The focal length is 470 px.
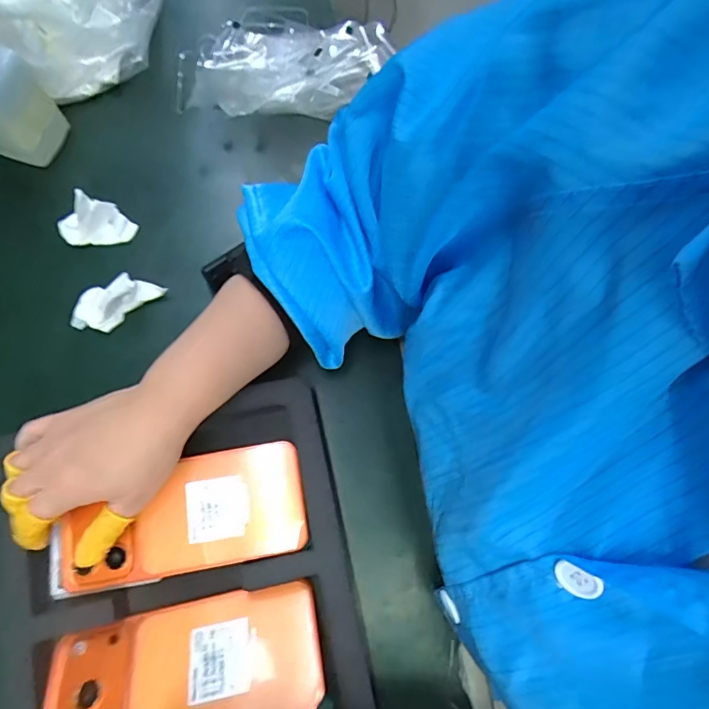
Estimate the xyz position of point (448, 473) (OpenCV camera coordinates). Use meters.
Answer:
(0.054, 0.068, 0.268)

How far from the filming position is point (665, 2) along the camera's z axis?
14.7 cm

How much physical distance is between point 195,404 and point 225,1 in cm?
72.2

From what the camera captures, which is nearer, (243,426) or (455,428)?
(455,428)

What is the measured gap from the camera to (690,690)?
174 mm

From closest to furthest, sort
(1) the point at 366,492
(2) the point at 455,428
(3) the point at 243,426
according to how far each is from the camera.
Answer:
(2) the point at 455,428 < (3) the point at 243,426 < (1) the point at 366,492

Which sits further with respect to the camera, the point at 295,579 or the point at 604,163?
the point at 295,579

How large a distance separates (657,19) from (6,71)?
426 mm

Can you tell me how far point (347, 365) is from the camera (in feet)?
1.248

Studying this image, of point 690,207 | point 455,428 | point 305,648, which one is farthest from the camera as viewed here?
point 305,648

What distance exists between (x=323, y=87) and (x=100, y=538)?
413 millimetres

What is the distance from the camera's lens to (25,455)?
297 mm

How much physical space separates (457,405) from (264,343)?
0.442ft

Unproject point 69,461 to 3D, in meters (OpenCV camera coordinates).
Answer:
(-0.173, 0.065, 0.284)

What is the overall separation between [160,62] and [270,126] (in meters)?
0.120

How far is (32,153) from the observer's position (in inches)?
15.84

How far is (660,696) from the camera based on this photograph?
18.2 cm

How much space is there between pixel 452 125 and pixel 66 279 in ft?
1.124

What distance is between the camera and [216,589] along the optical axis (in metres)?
0.316

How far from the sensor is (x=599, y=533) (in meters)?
0.203

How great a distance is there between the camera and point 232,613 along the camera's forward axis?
0.306 metres

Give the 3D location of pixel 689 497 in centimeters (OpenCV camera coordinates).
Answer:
(12.7, 5.4, 17.8)

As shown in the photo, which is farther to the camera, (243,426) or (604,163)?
(243,426)
